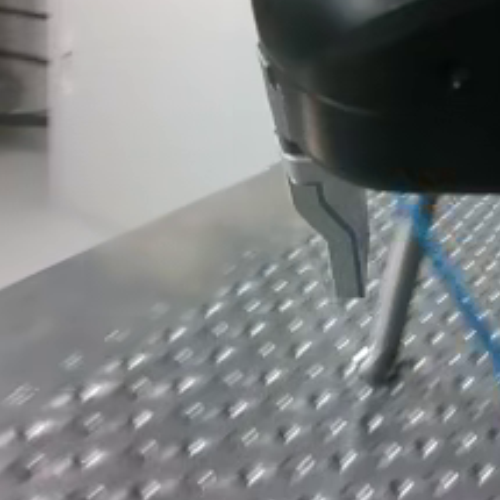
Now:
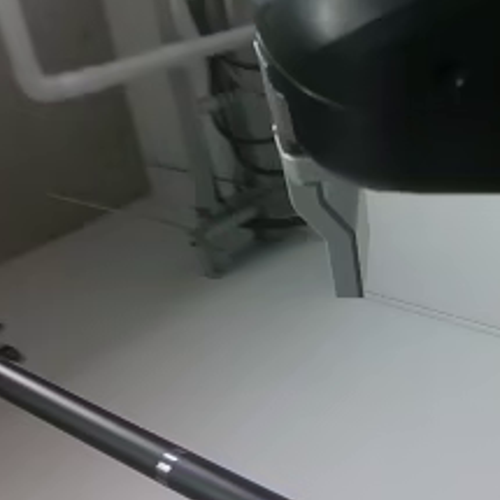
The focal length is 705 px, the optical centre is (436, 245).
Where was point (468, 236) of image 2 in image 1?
[211, 157]
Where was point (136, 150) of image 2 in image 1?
out of view
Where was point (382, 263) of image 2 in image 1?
[103, 180]
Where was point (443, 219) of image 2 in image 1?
[183, 133]
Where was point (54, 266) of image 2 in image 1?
out of view
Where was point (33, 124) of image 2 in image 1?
out of view
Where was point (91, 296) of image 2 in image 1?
out of view
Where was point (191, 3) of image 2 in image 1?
out of view
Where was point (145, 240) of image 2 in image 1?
out of view
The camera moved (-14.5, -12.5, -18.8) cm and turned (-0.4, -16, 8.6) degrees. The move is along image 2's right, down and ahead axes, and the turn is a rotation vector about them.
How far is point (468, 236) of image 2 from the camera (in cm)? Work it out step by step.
Same point in image 1: (211, 157)
Lens distortion: small
Without the rotation = (211, 157) rotated by (0.4, 16, -8.6) degrees = (404, 175)
Disparity in x = 404 - 468 = -64 px
Pixels from centre = 404 - 436 = -32 px
Depth = (focal length * move right - pixels from centre * move ahead) / disparity = (705 * (-14.5) - (-32) * (-18.8)) / (-64) = (-10222.5 - 601.6) / (-64) = -10824.1 / (-64) = 169.1 cm
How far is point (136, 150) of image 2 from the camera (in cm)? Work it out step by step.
Same point in image 1: out of view, so can't triangulate
Depth by eye ≈ 261.5 cm
